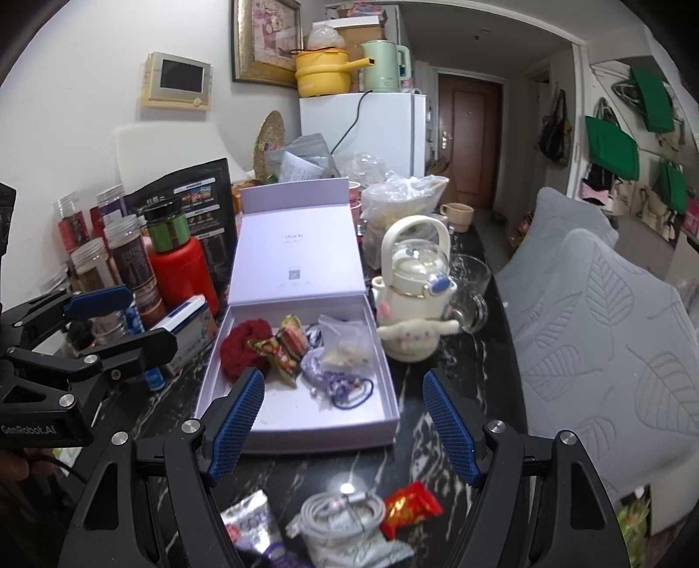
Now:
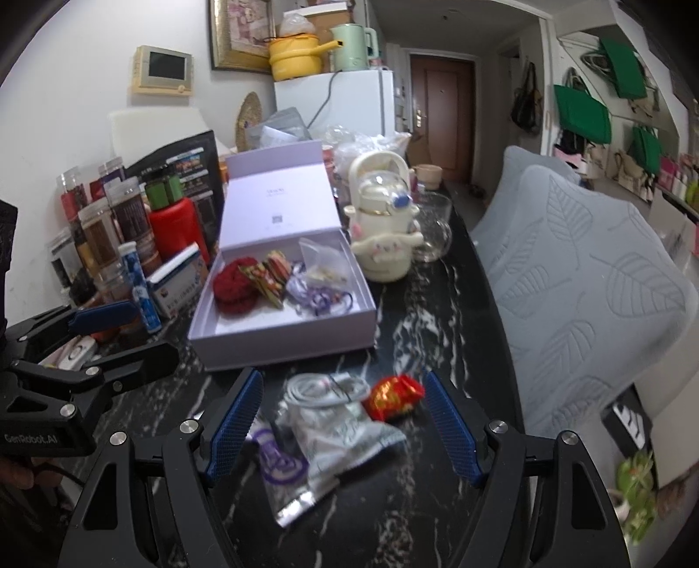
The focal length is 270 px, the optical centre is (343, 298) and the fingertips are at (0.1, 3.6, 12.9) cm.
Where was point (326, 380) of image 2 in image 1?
[341, 501]
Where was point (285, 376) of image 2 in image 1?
[296, 471]
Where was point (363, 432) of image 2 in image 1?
[373, 554]
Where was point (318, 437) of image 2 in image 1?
[329, 556]
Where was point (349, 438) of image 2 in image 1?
[359, 559]
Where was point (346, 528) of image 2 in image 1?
out of view
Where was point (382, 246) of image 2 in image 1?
[412, 334]
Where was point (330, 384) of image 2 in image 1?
[344, 505]
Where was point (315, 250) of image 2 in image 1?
[336, 331]
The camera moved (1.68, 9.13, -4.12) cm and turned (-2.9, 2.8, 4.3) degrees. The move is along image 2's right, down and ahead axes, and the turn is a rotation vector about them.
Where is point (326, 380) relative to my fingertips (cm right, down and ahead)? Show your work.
In image 1: (341, 501)
Lens distortion: too large to triangulate
Depth ≈ 23.2 cm
Right of the camera ≈ -1.5 cm
Down from the camera ≈ 7.3 cm
Offset = (right, down, depth) - fingertips = (-1.5, 7.3, 23.2) - (0.1, 3.6, 12.9) = (-1.6, 3.7, 10.3) cm
Between the fingers? no
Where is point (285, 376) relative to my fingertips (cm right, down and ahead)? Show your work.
In image 1: (296, 471)
Lens distortion: too large to triangulate
Depth ≈ 30.0 cm
Right of the camera ≈ -6.8 cm
Down from the camera ≈ 9.2 cm
Offset = (right, down, depth) - fingertips = (-6.8, 9.2, 30.0) - (0.1, 3.6, 12.9) = (-6.9, 5.6, 17.1) cm
Between the fingers? no
